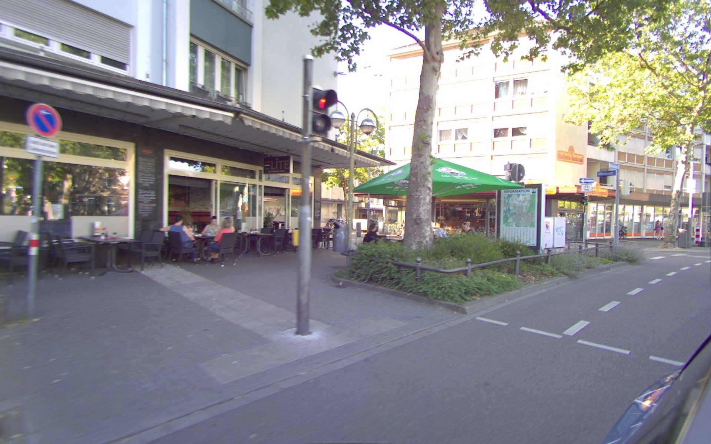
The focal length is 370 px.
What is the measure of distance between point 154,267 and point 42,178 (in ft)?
22.5

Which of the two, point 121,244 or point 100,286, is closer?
point 100,286

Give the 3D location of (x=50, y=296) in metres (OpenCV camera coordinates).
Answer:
(-4.89, 1.23, 6.00)

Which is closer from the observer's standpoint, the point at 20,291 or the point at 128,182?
the point at 20,291

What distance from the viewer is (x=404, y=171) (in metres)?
10.4

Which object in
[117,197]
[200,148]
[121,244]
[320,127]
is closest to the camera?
[320,127]

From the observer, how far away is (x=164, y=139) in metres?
9.99

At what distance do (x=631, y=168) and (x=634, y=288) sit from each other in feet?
97.9

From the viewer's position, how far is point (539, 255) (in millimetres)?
9917

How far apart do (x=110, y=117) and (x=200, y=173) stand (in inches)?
110

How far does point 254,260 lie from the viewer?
34.7ft

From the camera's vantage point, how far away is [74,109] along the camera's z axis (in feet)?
26.9

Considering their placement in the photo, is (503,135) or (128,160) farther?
(503,135)

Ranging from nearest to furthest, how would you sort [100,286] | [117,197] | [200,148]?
[100,286] < [117,197] < [200,148]

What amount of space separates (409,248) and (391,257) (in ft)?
4.64

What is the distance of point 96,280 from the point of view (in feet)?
23.6

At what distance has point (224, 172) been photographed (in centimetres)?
1249

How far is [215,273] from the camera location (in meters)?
8.45

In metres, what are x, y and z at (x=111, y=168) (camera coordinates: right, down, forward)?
(-5.96, -1.19, 9.16)

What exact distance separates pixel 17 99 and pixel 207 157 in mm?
4575

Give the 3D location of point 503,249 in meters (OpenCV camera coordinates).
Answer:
(3.84, 0.77, 9.26)

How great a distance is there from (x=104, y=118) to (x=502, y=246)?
10212 mm

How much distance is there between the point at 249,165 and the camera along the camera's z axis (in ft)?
42.5
